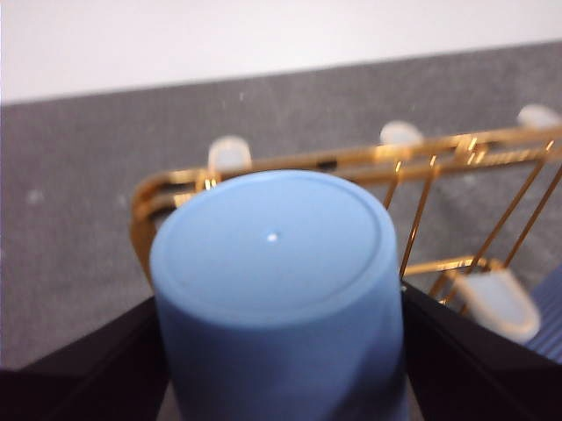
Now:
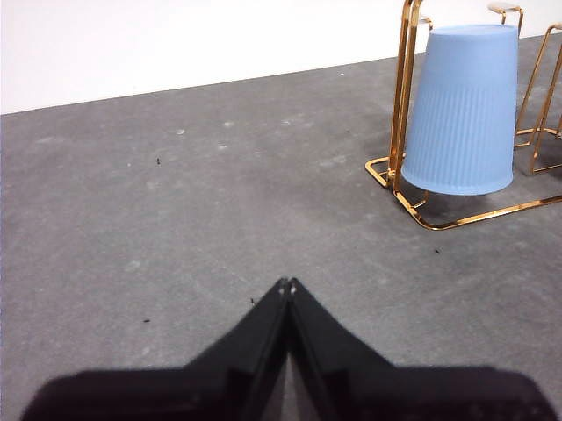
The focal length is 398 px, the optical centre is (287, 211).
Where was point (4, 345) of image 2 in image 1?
out of view
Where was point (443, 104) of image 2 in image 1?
out of view
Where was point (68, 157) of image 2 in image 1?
out of view
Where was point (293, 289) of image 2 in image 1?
on the gripper
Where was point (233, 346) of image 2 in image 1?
on the gripper
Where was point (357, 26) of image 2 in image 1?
[271, 42]
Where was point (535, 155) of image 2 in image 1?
hidden
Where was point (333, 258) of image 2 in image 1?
out of view
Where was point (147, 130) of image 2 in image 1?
out of view
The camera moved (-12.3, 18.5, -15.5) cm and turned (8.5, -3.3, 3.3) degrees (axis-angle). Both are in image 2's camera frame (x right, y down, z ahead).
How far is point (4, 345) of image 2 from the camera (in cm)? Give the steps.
Same point in image 1: out of view, so can't triangulate
Depth ≈ 26.1 cm
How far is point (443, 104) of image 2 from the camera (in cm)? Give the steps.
Same point in image 1: out of view, so can't triangulate
Depth ≈ 27.7 cm
